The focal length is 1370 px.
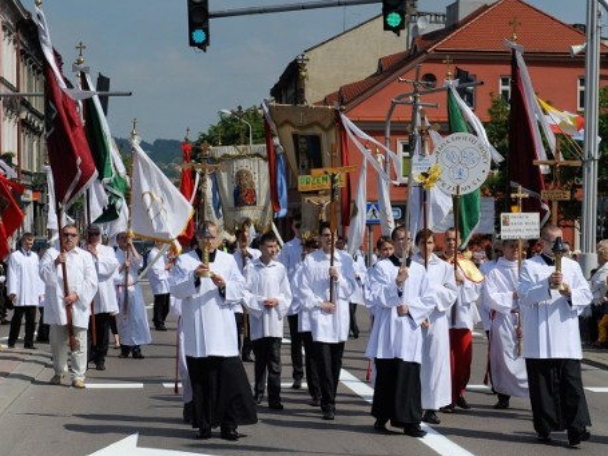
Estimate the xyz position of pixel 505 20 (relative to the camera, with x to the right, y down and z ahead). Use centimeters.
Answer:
(1018, -1045, 6873)

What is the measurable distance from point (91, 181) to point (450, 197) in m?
6.70

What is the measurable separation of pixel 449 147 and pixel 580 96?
55314 mm

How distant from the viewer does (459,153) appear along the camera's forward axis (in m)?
15.5

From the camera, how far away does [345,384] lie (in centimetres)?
1637

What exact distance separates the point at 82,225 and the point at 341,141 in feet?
147

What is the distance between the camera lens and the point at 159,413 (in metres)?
13.5

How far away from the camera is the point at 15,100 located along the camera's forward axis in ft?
235

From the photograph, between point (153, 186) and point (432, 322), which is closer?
point (432, 322)

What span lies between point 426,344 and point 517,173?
25.3 feet

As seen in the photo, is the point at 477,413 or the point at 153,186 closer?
the point at 477,413

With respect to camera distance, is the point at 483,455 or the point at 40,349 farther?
the point at 40,349

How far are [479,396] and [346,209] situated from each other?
5.62 m

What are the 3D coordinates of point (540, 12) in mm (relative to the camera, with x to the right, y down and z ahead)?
(12124, -11033, 69782)

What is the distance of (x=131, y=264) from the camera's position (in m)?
20.9

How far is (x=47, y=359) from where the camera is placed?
63.1 ft

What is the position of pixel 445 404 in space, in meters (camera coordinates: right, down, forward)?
(1.32, 1.64, 12.72)

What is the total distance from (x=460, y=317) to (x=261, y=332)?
6.78 ft

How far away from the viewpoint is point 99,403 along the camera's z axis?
1443cm

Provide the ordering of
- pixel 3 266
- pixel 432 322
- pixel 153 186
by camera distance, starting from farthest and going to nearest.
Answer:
pixel 3 266 → pixel 153 186 → pixel 432 322

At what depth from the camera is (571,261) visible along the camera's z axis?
476 inches

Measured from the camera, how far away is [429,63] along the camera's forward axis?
67.1m

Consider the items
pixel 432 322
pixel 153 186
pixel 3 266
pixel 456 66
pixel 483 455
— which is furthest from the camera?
pixel 456 66
